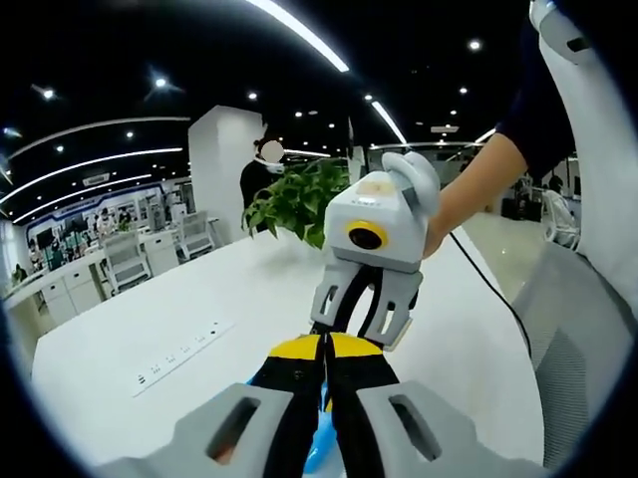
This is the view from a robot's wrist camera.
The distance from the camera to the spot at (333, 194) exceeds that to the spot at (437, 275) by 0.14 metres.
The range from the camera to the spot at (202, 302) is 0.49 metres.
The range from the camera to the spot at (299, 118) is 4.07 metres.
